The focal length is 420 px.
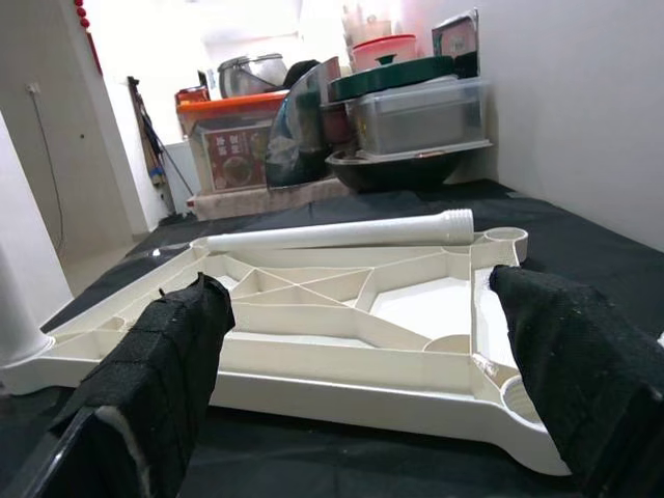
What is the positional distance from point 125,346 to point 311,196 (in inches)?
45.94

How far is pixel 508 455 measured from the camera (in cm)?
26.5

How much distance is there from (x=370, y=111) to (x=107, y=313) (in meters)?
0.632

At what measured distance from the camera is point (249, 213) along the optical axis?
1240mm

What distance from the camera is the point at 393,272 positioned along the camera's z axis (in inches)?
19.68

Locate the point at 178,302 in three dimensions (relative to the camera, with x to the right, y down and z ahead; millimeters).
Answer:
(-32, 11, 86)

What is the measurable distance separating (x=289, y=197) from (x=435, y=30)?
577 millimetres

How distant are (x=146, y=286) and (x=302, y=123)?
31.43 inches

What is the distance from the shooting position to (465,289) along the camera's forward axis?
1.538ft

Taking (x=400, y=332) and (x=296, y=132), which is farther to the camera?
(x=296, y=132)

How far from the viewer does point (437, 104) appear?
2.859 feet

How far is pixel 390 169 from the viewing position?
2.980ft

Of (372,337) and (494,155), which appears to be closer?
(372,337)

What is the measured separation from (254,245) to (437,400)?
39.2 centimetres

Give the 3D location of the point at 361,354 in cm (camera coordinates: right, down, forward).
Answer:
(2.0, 8.4, 33.8)

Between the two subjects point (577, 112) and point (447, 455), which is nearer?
point (447, 455)

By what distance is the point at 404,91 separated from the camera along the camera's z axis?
86.5 cm

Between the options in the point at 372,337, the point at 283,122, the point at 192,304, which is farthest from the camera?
the point at 283,122

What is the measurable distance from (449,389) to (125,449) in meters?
0.282

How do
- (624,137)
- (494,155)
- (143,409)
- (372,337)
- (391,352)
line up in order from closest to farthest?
(143,409) < (391,352) < (372,337) < (624,137) < (494,155)

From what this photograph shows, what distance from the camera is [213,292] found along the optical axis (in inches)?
3.77

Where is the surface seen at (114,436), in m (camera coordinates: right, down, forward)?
(-0.032, 0.027, 0.061)

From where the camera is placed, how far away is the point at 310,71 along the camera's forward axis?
1.194 meters
